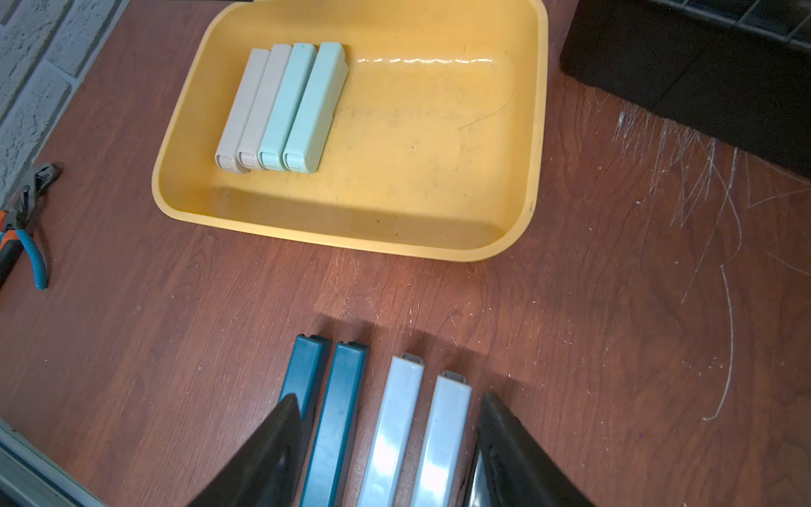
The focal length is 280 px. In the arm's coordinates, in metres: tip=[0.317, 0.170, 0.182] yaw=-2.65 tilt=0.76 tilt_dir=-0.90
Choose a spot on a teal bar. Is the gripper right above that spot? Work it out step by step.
Teal bar: at (330, 455)
Where the gripper would land: (423, 370)
Offset right in the picture ≈ -0.075 m
Offset up in the picture ≈ -0.062 m
Picture right, in the arm's axes = (cos(yaw), sin(yaw)) = (cos(-2.65), sin(-2.65)) = (-0.882, -0.472)
Picture up, in the arm's axes = (-sin(yaw), cos(yaw)) = (0.472, -0.882)
Move = offset right × picture right + offset up × picture up = -0.075 × (-0.882, -0.472) + (-0.062) × (0.472, -0.882) = (0.037, 0.090) m
Target = tip + move = (0.317, 0.170) + (0.037, 0.090) = (0.354, 0.260) m
Distance to move = √(0.037² + 0.090²) = 0.097 m
Lined up (within 0.02 m)? 0.097 ≥ 0.02, so no
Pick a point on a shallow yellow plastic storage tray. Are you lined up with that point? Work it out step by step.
Shallow yellow plastic storage tray: at (423, 183)
Where the gripper would land: (423, 370)
Offset right in the picture ≈ 0.001 m
Offset up in the picture ≈ 0.166 m
Picture right, in the arm's axes = (cos(yaw), sin(yaw)) = (cos(-2.65), sin(-2.65)) = (-0.882, -0.472)
Picture up, in the arm's axes = (-sin(yaw), cos(yaw)) = (0.472, -0.882)
Move = offset right × picture right + offset up × picture up = 0.001 × (-0.882, -0.472) + 0.166 × (0.472, -0.882) = (0.077, -0.147) m
Target = tip + move = (0.317, 0.170) + (0.077, -0.147) = (0.394, 0.023) m
Distance to move = √(0.077² + (-0.147)²) = 0.166 m
Lined up (within 0.02 m)? 0.166 ≥ 0.02, so no
